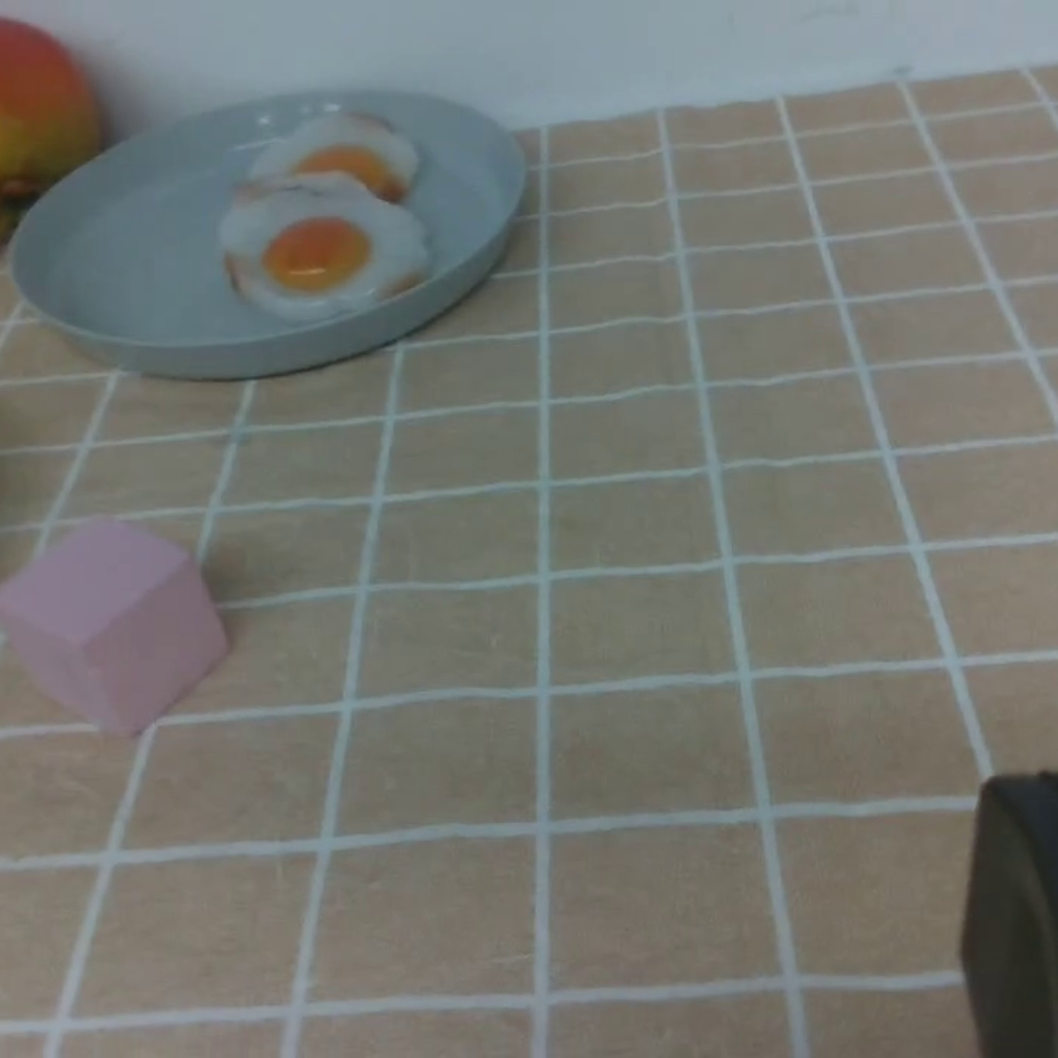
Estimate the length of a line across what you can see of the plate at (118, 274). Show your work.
Actual size ≈ 18.2 cm
Opposite edges: (18, 287), (526, 186)
Apparent size = √((526 - 18)² + (287 - 186)²) = 518 px
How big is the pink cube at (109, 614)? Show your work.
Actual size ≈ 4.8 cm
Opposite edges: (55, 546), (177, 700)
Apparent size = √((177 - 55)² + (700 - 546)²) = 196 px
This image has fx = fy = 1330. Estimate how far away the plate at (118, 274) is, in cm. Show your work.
Distance = focal length · actual size / apparent size = 1330 · 18.2 / 518 = 46.7 cm
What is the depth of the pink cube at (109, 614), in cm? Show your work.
Distance = focal length · actual size / apparent size = 1330 · 4.8 / 196 = 32.6 cm
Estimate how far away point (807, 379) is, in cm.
39.8
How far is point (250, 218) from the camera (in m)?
0.488
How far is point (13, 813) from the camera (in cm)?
30.9
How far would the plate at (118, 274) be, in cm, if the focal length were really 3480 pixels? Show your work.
Distance = focal length · actual size / apparent size = 3480 · 18.2 / 518 = 122.3 cm
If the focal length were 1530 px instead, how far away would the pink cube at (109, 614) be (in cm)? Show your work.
Distance = focal length · actual size / apparent size = 1530 · 4.8 / 196 = 37.5 cm
